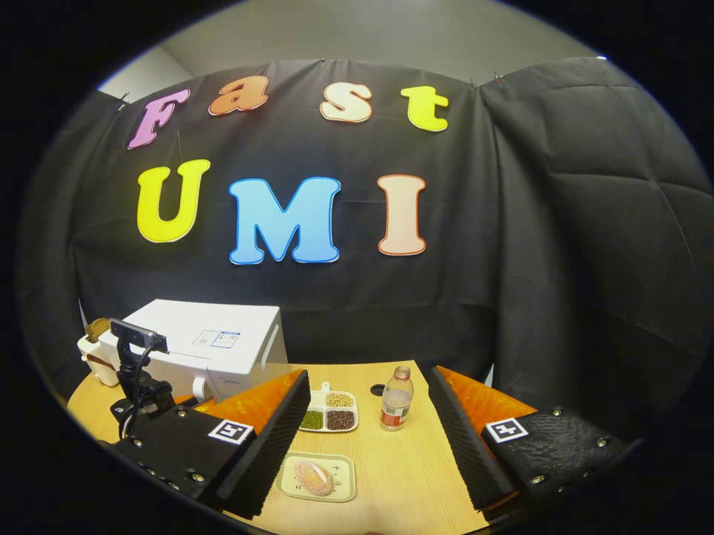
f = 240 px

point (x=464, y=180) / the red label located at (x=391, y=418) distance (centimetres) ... 84.1
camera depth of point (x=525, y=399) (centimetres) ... 46.7
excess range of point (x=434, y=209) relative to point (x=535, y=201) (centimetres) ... 19.2
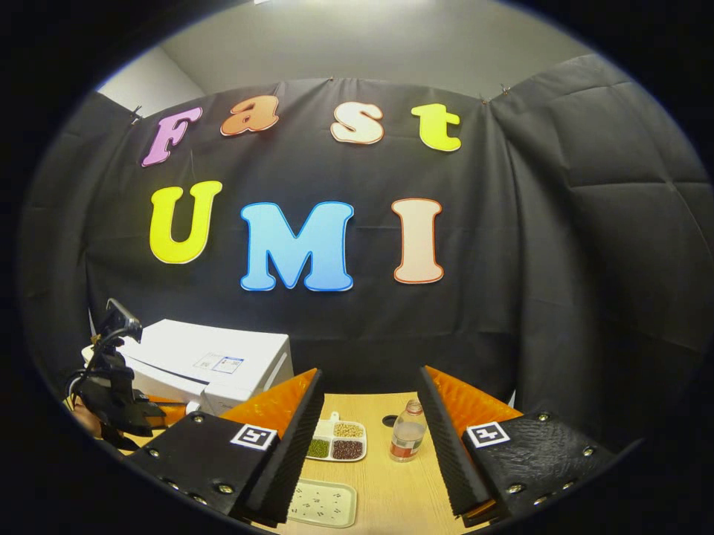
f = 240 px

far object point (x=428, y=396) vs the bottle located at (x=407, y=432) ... bottle located at (x=407, y=432)
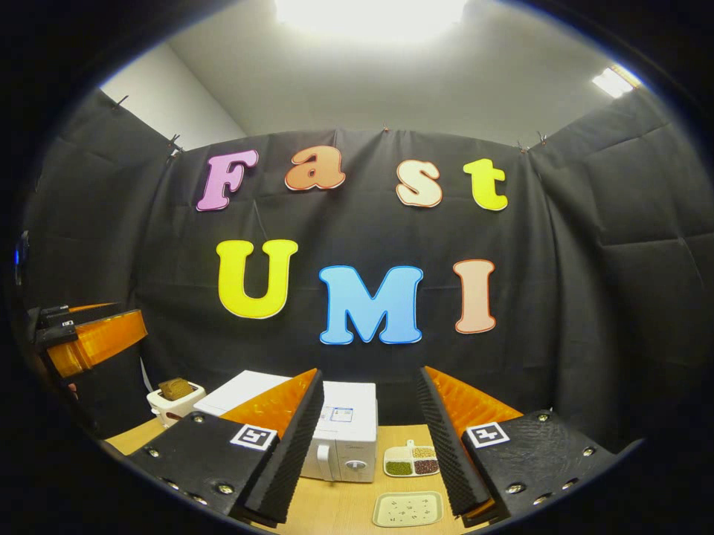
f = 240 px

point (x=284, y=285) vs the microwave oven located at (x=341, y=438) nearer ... microwave oven located at (x=341, y=438)
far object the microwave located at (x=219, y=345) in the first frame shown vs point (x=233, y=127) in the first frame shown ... point (x=233, y=127) in the first frame shown
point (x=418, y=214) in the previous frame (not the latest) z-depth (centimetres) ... 70.7
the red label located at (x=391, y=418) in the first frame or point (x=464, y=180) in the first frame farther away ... point (x=464, y=180) in the first frame
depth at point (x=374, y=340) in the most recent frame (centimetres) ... 75.3
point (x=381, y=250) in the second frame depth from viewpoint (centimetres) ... 70.2
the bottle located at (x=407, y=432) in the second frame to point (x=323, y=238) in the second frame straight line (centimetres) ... 59.8
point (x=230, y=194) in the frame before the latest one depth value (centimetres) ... 65.2
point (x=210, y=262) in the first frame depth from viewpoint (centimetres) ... 65.2
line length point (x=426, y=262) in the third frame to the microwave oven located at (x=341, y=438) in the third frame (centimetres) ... 65.6
